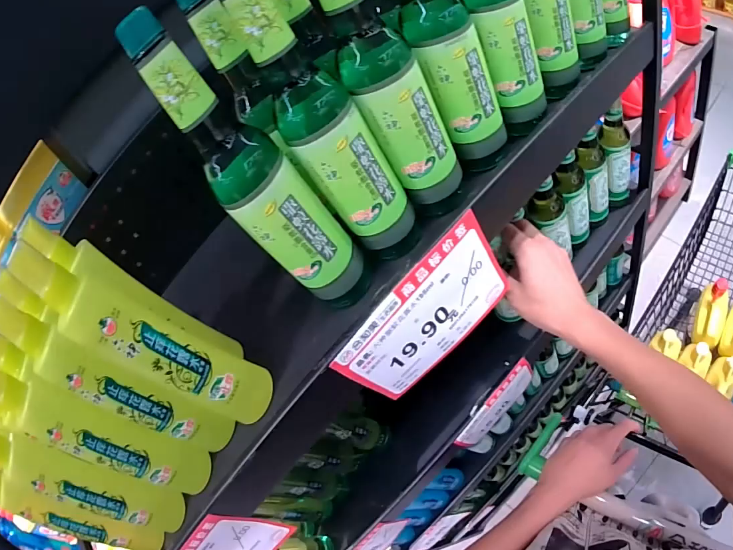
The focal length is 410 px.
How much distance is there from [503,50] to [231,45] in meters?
0.189

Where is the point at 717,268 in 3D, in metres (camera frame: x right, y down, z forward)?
(0.919, -0.006, 0.792)

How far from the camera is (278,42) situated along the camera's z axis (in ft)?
0.618

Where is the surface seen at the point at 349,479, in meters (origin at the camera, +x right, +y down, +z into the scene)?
(-0.043, 0.307, 0.572)

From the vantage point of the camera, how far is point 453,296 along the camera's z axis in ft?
0.997

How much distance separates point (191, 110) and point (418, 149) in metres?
0.148

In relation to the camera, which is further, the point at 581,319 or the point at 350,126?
the point at 581,319

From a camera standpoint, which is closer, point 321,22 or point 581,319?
point 321,22

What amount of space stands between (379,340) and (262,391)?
10.7cm

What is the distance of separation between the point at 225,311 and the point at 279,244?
0.170 metres

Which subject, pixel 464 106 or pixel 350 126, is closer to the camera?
pixel 350 126

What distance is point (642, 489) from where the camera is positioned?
95.6cm

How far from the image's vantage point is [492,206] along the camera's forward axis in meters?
0.285

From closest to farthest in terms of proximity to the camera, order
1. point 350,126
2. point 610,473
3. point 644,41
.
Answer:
point 350,126 < point 644,41 < point 610,473

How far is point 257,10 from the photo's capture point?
0.560 feet

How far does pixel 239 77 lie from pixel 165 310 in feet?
0.537

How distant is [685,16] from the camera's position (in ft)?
2.170

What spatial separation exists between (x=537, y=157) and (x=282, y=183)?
0.645 feet

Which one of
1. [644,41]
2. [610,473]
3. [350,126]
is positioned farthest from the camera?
[610,473]

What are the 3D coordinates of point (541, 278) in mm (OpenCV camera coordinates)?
(154, 4, 337)

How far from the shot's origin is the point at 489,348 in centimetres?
56.4

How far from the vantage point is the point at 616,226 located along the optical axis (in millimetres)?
525

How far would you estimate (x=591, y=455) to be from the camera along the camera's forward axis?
1.201 feet
